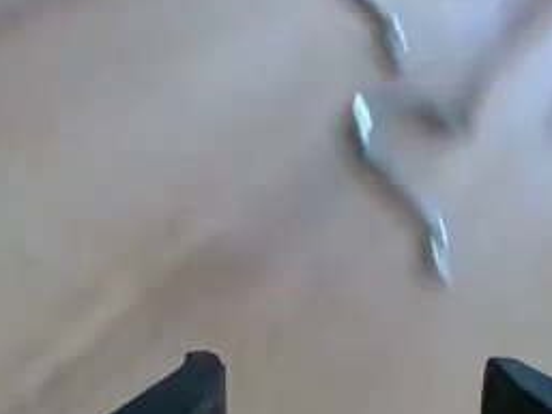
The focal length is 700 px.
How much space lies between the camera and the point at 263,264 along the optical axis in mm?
203

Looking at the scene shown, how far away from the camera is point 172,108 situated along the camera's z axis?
0.227 meters

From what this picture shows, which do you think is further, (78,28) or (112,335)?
(78,28)

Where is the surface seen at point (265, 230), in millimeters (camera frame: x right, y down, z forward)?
(-3, 7, 209)

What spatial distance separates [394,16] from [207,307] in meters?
0.149

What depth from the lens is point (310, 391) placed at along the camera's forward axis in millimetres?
184

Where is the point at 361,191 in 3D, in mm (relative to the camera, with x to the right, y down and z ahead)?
(28, -4, 226)

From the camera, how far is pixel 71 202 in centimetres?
20.0

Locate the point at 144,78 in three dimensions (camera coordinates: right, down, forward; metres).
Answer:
(-0.043, -0.042, 0.231)

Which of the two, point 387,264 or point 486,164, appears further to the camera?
point 486,164

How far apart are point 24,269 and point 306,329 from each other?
7.8 cm

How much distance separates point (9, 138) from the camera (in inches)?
8.14

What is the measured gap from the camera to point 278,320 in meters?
0.193

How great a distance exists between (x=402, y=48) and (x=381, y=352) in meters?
0.126

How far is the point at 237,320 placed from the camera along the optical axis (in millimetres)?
190

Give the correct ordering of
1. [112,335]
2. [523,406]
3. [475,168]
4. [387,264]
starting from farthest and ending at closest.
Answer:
[475,168] > [387,264] > [112,335] > [523,406]

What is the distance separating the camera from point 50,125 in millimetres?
213

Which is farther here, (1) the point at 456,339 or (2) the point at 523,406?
(1) the point at 456,339

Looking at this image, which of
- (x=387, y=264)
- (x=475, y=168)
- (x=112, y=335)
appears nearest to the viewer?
(x=112, y=335)

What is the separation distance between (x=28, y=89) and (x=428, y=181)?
0.431 feet

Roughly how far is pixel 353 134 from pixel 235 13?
6.4 centimetres

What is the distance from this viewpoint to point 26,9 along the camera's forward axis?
23.7 centimetres

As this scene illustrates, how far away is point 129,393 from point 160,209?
57mm
